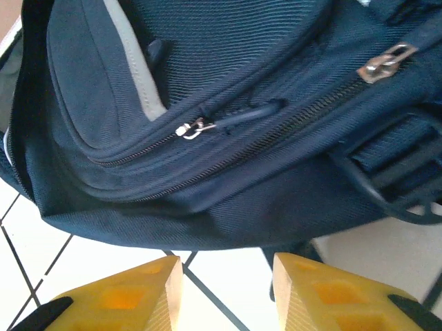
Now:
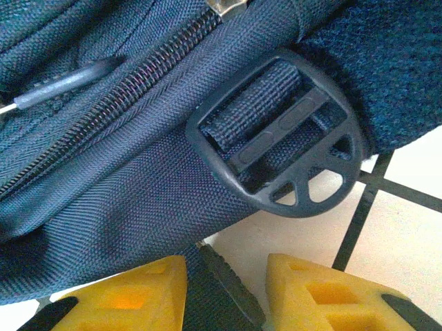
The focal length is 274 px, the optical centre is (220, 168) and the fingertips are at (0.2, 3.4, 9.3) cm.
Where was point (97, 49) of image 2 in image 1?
[265, 92]
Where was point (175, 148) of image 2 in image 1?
[323, 167]
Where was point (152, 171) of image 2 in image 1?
[305, 180]
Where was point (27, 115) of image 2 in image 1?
[210, 132]
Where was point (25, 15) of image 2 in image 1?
[236, 72]
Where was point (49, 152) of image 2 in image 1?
[229, 159]
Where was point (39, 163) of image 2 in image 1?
[221, 165]
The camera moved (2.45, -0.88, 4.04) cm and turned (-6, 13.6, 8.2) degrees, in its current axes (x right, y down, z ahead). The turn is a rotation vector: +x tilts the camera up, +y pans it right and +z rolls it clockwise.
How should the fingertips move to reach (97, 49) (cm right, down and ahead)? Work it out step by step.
Match in image 1: (265, 92)
Lens distortion: small
Corrected for the turn = (265, 92) rotated by (6, -13.6, -8.2) degrees = (186, 59)
Disparity in x = 186 − 97 = 89 px
Pixels from centre = 186 − 220 = -34 px
Depth = (focal length × move right − pixels from centre × move ahead) ÷ disparity = (274 × 2.45 − (-34) × 4.04) ÷ 89 = (671.3 − (-137.36)) ÷ 89 = 808.66 ÷ 89 = 9.1 cm
Right of the camera = (x − centre x) × depth ÷ focal length = (97 − 220) × 9.1 ÷ 274 = -4.1 cm
Down from the camera = (y − centre y) × depth ÷ focal length = (49 − 168) × 9.1 ÷ 274 = -4.0 cm
Offset = (right, down, depth) − fingertips = (-4.1, -4.0, 9.1) − (0.2, 3.4, 9.3) = (-4.3, -7.4, -0.2) cm
Is that point where the fingertips would close? no
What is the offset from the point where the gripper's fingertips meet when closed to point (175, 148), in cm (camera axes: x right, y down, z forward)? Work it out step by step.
Match in image 1: (323, 167)
Lens distortion: small
Corrected for the turn = (323, 167) rotated by (6, -13.6, -8.2) degrees = (251, 130)
Disparity in x = 251 − 175 = 76 px
Pixels from centre = 251 − 220 = 31 px
Depth = (focal length × move right − pixels from centre × move ahead) ÷ disparity = (274 × 2.45 − 31 × 4.04) ÷ 76 = (671.3 − 125.24) ÷ 76 = 546.06 ÷ 76 = 7.2 cm
Right of the camera = (x − centre x) × depth ÷ focal length = (175 − 220) × 7.2 ÷ 274 = -1.2 cm
Down from the camera = (y − centre y) × depth ÷ focal length = (148 − 168) × 7.2 ÷ 274 = -0.5 cm
Offset = (right, down, depth) − fingertips = (-1.2, -0.5, 7.2) − (0.2, 3.4, 9.3) = (-1.4, -3.9, -2.1) cm
Is that point where the fingertips would close? no
